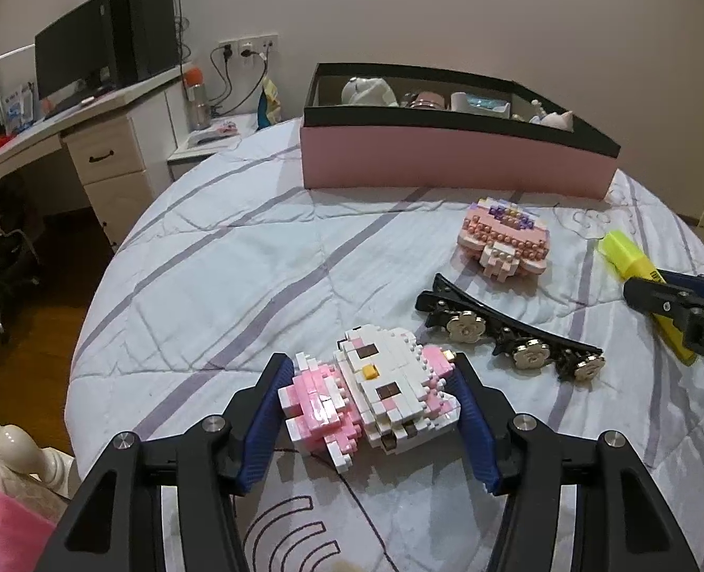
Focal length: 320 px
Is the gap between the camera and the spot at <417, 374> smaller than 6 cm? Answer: No.
